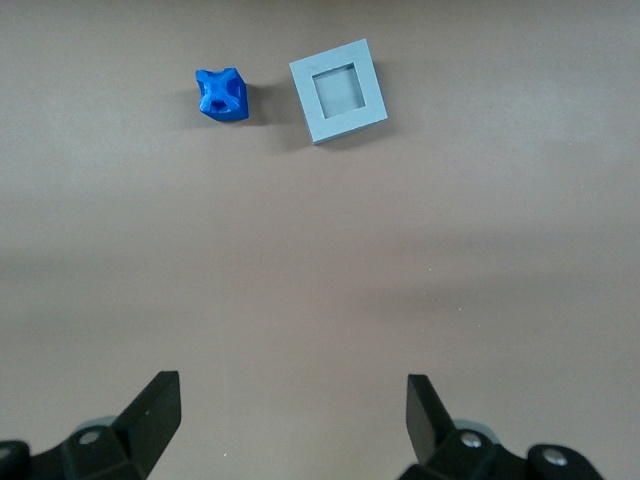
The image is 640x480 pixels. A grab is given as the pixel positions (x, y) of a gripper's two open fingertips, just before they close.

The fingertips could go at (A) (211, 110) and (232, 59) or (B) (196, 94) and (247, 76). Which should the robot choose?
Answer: B

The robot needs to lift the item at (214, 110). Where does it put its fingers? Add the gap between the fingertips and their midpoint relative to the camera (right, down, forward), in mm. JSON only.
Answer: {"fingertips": [[195, 96], [250, 92]], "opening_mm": 63, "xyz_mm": [-117, -169, 443]}

